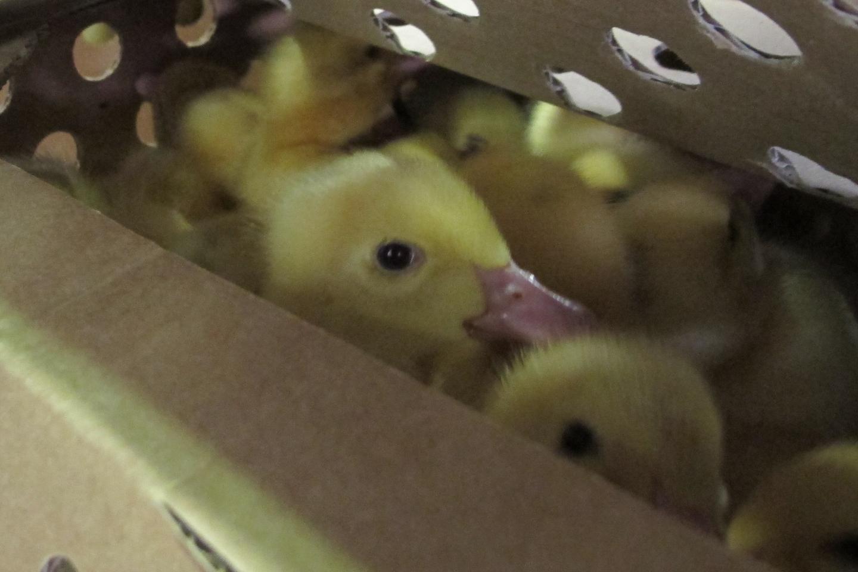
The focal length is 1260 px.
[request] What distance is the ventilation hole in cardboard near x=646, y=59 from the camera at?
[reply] It's about 18.9 centimeters away.
